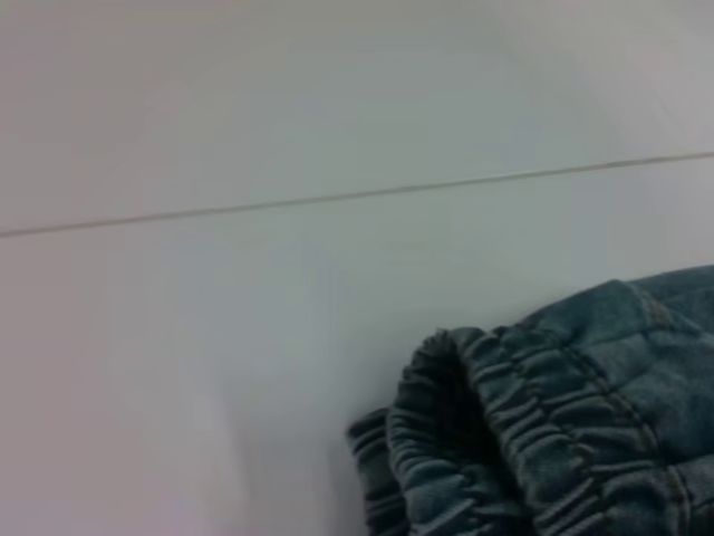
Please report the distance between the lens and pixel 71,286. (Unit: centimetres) 28.9 centimeters.
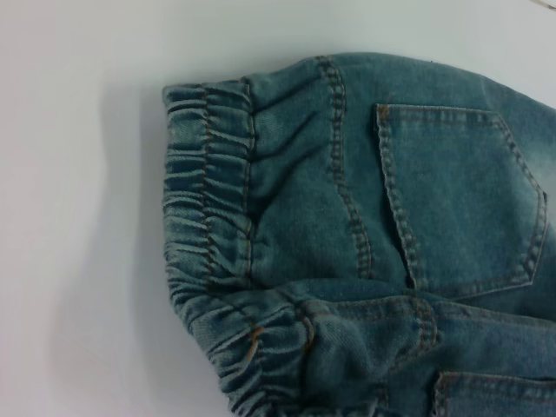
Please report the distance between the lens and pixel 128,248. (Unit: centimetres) 21.9 centimeters.
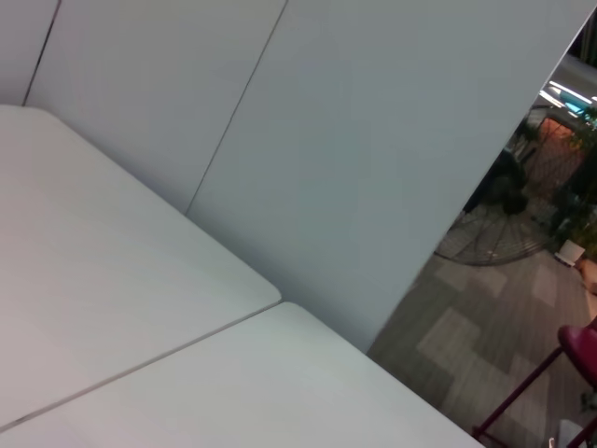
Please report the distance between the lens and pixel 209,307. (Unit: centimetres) 72.8 centimeters.
